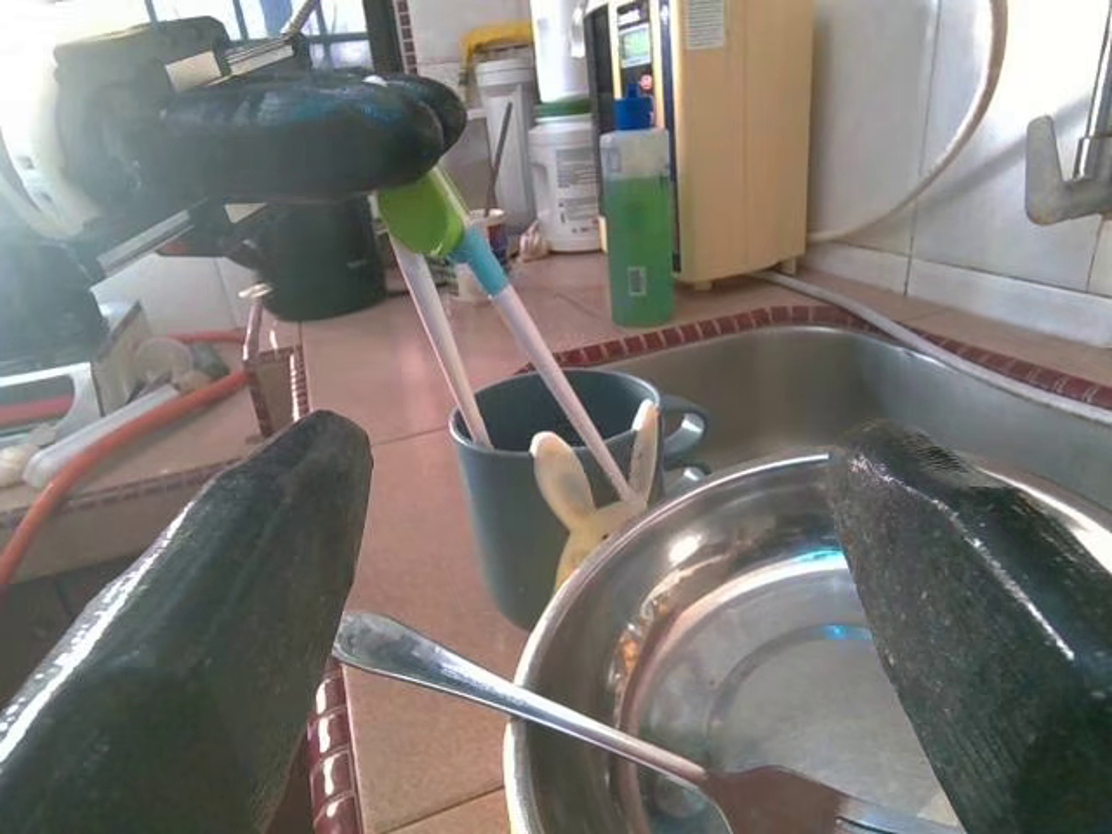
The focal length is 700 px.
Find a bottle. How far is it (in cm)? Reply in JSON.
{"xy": [635, 152], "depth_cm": 60.1}
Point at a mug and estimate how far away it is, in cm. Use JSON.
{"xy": [518, 534], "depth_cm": 26.1}
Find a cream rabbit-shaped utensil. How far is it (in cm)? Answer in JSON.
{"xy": [562, 478], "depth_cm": 24.2}
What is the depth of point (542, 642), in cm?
19.0
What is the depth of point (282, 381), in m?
0.709
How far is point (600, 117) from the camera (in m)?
0.810
